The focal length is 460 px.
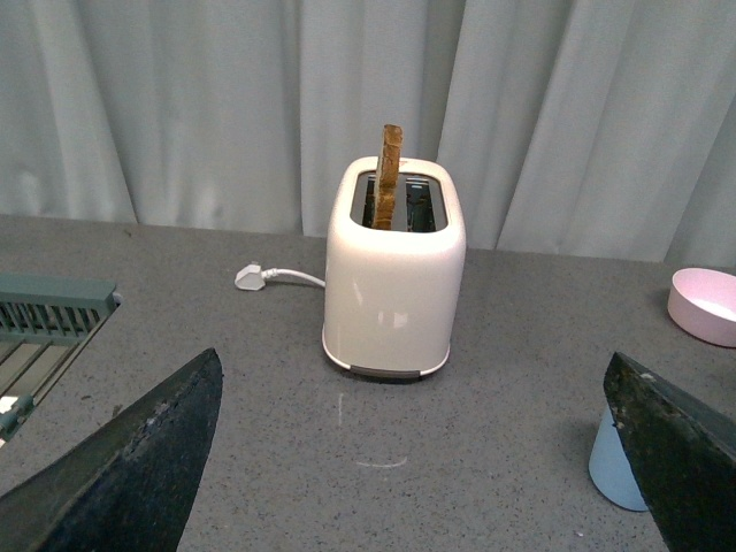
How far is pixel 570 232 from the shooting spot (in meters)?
0.702

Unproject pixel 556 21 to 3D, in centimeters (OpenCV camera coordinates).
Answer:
(22.9, -31.8, 55.2)

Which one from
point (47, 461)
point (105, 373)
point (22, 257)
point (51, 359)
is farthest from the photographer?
point (22, 257)

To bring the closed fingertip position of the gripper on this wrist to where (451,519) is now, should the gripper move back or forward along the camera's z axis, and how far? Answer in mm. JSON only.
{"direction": "forward", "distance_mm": 259}

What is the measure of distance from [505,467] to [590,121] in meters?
0.451

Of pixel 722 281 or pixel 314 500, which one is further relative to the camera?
pixel 722 281

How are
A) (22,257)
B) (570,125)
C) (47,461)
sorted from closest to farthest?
(47,461), (570,125), (22,257)

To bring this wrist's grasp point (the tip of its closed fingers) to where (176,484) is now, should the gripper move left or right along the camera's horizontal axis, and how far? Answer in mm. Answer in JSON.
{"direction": "left", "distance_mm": 44}

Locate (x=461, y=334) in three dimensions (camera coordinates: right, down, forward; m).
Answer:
(0.113, 0.061, 0.551)

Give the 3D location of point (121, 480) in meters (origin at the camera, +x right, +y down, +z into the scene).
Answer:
(-0.035, 0.028, 0.065)

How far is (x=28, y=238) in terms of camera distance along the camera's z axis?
2.274 ft

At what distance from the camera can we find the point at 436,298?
418mm

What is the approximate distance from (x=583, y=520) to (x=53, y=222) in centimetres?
83.1

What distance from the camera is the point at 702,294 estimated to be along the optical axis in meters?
0.620

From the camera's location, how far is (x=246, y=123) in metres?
0.648

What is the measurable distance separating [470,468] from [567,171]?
438mm

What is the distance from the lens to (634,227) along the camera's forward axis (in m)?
0.685

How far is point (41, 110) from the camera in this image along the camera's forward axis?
0.658m

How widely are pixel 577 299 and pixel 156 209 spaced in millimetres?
657

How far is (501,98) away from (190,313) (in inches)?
19.10

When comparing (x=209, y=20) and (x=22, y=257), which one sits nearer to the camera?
(x=209, y=20)

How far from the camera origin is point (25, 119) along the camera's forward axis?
2.179 ft

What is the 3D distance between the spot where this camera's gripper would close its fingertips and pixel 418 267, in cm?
30.0

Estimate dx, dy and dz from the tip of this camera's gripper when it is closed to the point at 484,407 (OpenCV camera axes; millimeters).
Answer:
(107, 106, 355)

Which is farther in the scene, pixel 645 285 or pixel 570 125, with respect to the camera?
pixel 645 285

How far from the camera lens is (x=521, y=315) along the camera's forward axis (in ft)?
1.934

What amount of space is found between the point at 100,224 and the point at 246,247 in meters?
0.259
